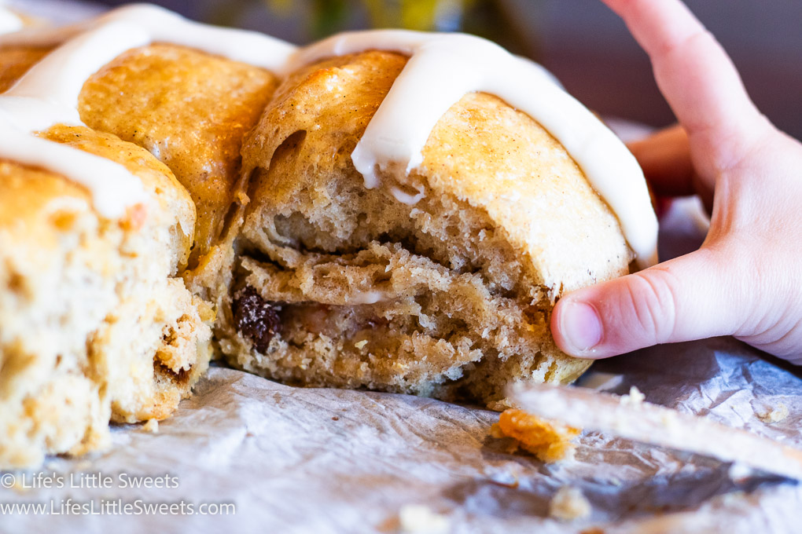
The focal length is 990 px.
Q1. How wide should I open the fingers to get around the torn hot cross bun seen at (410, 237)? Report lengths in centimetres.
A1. 7.3 cm

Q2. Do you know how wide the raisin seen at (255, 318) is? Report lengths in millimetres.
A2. 8 mm

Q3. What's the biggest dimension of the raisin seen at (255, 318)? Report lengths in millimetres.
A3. 13 mm

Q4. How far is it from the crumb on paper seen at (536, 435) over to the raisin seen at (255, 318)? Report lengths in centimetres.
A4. 5.9 cm

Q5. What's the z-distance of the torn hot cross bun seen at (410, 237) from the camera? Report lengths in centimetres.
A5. 18.8 cm

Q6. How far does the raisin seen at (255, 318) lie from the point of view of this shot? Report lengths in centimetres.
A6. 19.2 cm

